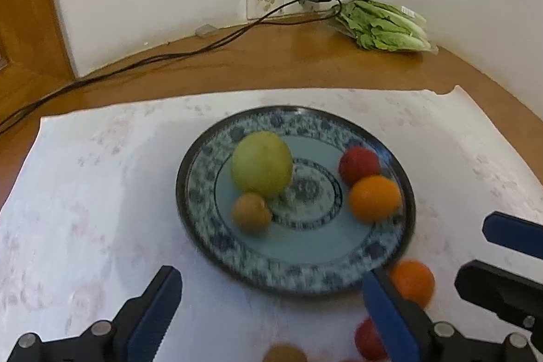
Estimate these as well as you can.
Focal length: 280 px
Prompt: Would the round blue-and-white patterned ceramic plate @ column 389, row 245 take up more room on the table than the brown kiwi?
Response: yes

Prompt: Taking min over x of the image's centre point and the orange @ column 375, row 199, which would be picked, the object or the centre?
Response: the centre

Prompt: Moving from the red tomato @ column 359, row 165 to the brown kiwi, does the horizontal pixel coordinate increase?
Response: no

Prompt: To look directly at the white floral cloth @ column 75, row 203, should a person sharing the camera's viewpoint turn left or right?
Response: left

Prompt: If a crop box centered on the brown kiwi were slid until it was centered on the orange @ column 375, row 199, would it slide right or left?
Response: right

